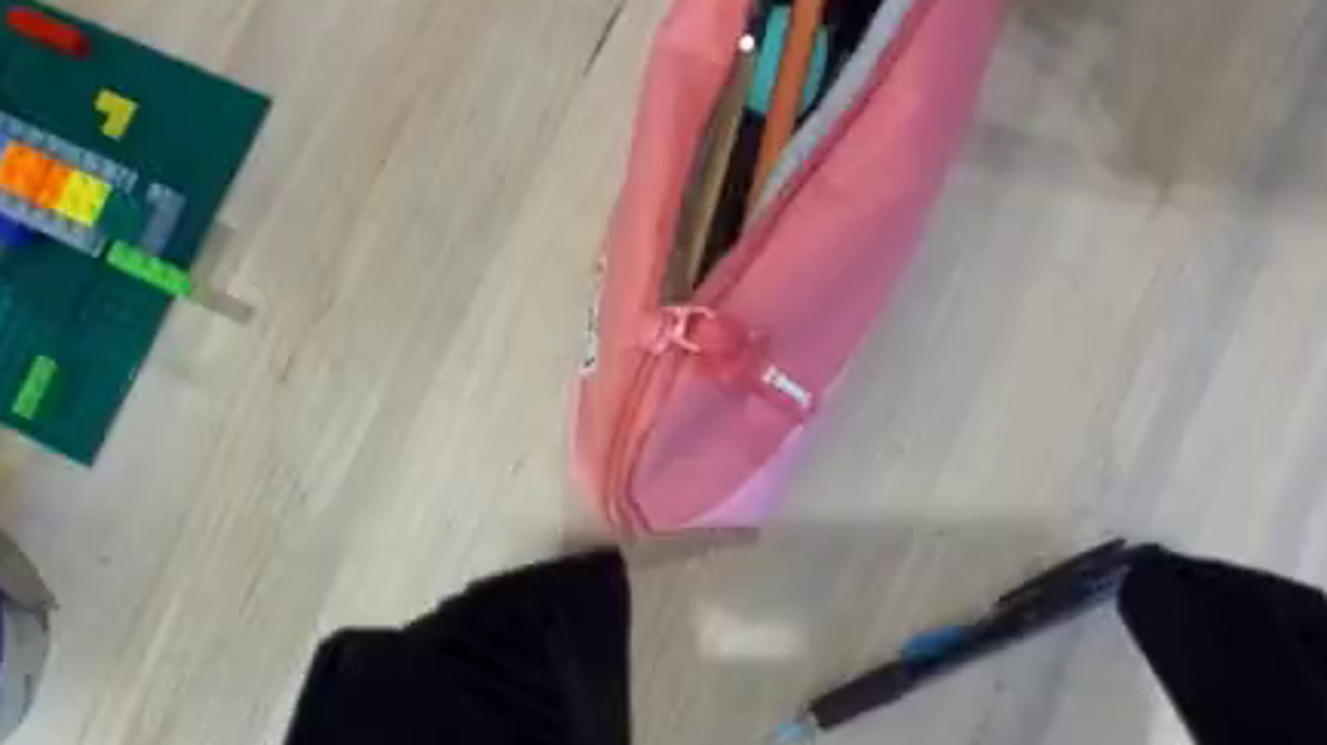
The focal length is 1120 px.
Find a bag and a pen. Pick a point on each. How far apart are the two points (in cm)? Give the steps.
Bag: at (715, 363), depth ≈ 32.9 cm
Pen: at (1077, 584), depth ≈ 37.2 cm
Gap in the image plane ≈ 14.2 cm
Depth gap = 37.2 - 32.9 = 4.3 cm
Straight-line distance = √(gap in the image plane² + depth gap²) = √(14.2² + 4.3²) = 14.8 cm
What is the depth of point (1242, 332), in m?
0.383
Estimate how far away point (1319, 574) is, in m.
0.371
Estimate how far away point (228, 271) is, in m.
0.436
